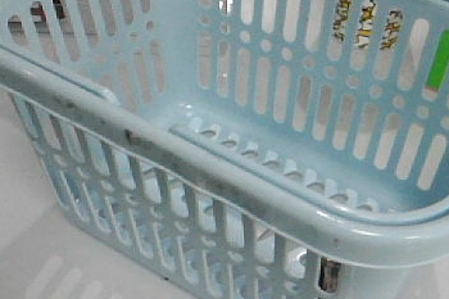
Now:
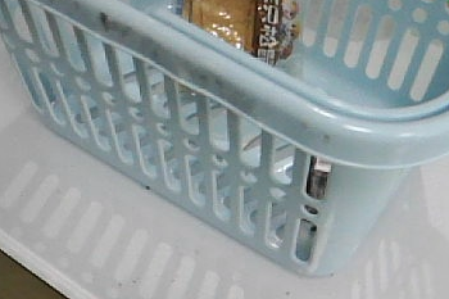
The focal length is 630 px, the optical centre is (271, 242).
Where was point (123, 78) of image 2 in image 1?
[144, 176]
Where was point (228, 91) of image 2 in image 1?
[243, 198]
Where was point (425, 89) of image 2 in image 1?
[432, 178]
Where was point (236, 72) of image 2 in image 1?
[251, 182]
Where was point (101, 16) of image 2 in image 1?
[126, 132]
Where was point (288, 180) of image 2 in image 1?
[301, 272]
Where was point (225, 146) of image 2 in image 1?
[240, 243]
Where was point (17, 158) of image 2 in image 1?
[42, 253]
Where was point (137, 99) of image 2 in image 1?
[158, 200]
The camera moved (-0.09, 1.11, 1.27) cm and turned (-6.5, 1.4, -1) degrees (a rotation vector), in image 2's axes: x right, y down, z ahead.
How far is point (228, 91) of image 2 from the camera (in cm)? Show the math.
In image 1: (243, 198)
Lens distortion: small
With the camera's turn undone = (243, 198) rotated by (6.5, -1.4, 1) degrees = (228, 125)
Disparity in y = 125 − 91 = 34 px
Pixels from centre = 125 − 242 = -117 px
Depth = (focal length × move down − pixels from centre × move ahead) / disparity = (630 × 1.11 − (-117) × 1.27) / 34 = (699.3 − (-148.59)) / 34 = 847.89 / 34 = 24.9 cm
